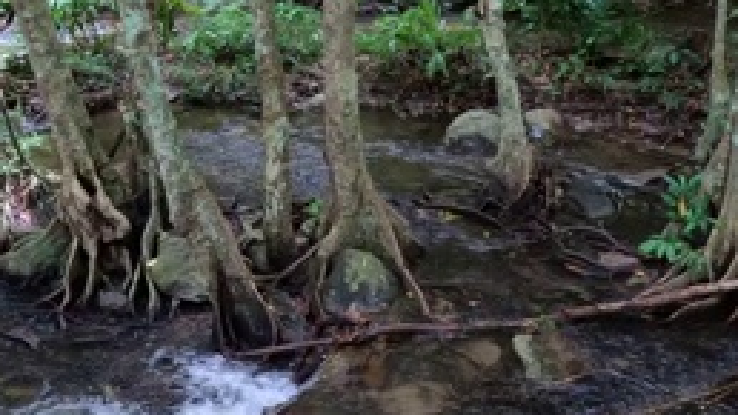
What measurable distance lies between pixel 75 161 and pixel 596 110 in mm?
6478

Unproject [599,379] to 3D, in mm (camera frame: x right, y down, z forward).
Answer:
(1366, 1045, 6648)

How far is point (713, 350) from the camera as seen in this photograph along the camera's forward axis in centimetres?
704

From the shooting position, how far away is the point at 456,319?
7.27 m

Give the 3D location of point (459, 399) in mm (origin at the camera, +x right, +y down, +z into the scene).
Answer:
(516, 1146, 6401)

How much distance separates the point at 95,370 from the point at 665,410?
352 cm

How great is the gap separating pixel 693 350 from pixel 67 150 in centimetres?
443

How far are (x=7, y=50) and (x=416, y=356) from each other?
10.1 metres

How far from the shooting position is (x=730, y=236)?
7.54 meters

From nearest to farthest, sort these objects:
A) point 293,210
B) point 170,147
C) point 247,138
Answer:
point 170,147 → point 293,210 → point 247,138

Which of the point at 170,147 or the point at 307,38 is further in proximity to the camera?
the point at 307,38

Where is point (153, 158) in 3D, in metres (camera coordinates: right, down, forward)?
(-1.56, -0.35, 7.40)

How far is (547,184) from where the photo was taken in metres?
9.25

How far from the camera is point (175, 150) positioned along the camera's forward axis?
6945 millimetres

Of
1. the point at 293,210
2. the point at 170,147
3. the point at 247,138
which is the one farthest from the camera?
the point at 247,138

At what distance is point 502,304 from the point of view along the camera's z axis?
7.59 metres

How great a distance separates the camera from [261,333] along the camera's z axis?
698 cm

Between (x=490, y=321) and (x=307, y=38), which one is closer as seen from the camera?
(x=490, y=321)

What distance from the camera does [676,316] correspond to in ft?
24.0

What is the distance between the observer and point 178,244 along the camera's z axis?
7614 mm

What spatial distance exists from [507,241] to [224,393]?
10.2 ft

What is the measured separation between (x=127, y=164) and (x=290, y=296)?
1695mm
